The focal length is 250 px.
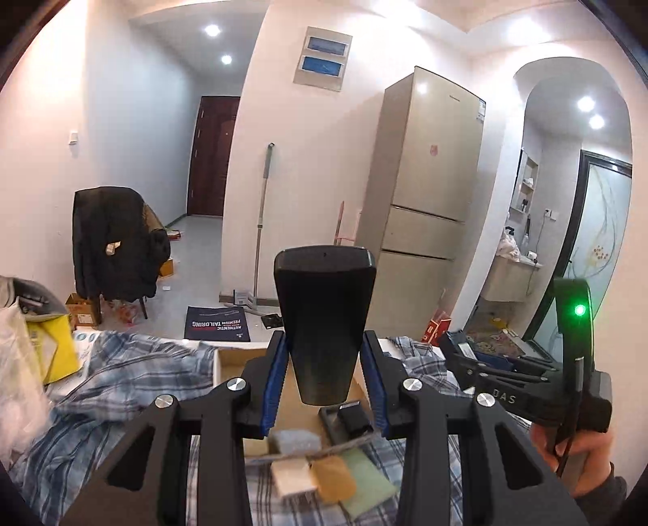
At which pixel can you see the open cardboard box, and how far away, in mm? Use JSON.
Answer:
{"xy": [227, 357], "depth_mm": 371}

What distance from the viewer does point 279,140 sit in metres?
1.437

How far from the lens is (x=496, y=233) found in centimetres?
149.6

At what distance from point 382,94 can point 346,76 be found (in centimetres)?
28.7

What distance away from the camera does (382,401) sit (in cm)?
7.3

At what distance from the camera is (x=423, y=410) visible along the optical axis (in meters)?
0.064

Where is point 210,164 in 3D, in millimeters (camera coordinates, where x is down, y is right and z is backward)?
(-1843, -1915, -3600)

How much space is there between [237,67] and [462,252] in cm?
374.3

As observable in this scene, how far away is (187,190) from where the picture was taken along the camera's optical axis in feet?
12.106

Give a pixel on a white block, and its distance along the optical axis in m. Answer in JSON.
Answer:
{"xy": [290, 477], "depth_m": 0.218}

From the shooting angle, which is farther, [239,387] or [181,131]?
[181,131]

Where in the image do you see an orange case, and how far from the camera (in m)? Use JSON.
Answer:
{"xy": [333, 481], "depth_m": 0.217}

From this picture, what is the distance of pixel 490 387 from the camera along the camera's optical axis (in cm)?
14.6

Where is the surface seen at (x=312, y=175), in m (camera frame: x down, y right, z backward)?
(-0.649, -0.076, -1.563)

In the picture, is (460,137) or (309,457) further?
(460,137)

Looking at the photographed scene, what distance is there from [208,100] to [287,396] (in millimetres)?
4574

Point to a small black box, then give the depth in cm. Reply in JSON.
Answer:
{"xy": [354, 418], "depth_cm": 29.8}

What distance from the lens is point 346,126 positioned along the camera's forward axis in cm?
145.7

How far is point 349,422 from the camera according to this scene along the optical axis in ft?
0.958

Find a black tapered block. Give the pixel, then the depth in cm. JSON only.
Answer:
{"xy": [324, 323], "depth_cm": 10.3}

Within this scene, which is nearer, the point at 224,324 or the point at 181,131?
the point at 224,324

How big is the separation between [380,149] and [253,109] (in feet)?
2.844
